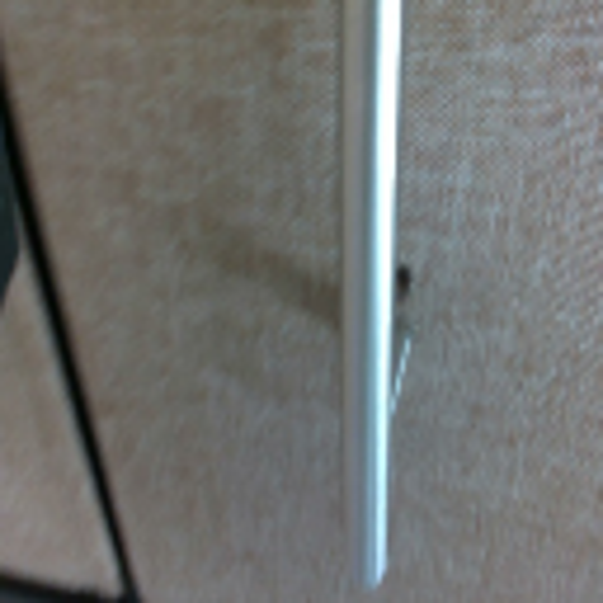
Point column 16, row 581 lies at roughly 25.4 cm from the camera.
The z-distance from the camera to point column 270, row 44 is 13.8 cm.
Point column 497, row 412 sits 16.5 cm from the camera.
